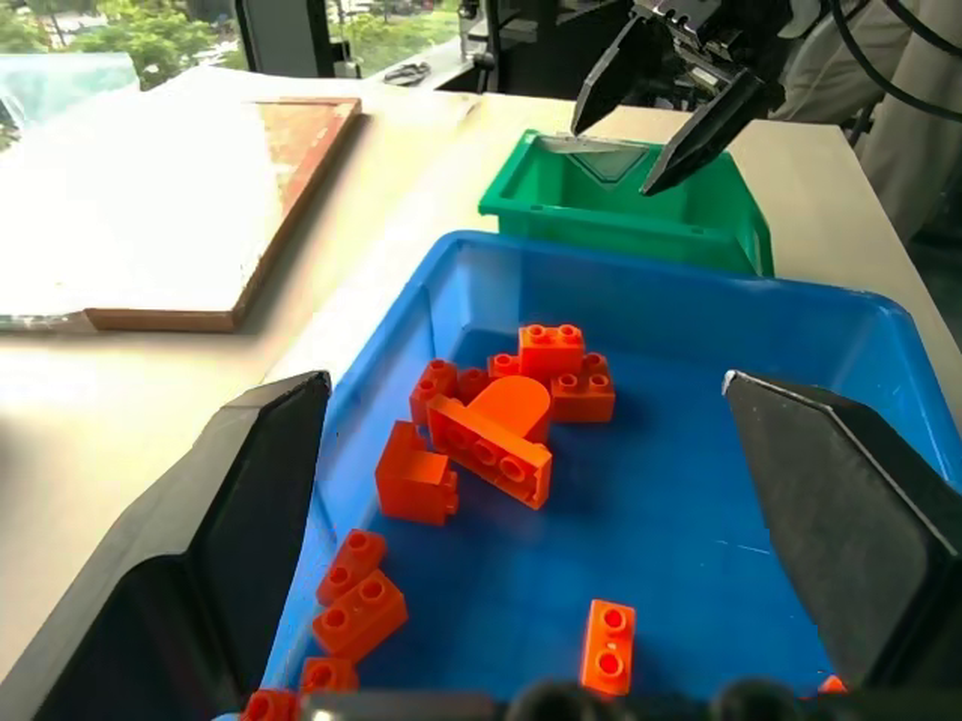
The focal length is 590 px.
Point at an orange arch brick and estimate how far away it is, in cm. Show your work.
Position in the image: (609, 637)
Edge pixels: (585, 645), (631, 650)
Apparent size = √((631 - 585)² + (650 - 645)²) = 46 px
True size ≈ 1.5 cm
Distance from the camera = focal length × true size / apparent size = 590 × 1.5 / 46 = 19.2 cm
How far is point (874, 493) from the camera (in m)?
0.06
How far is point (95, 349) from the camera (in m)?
0.33
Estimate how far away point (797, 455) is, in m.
0.08
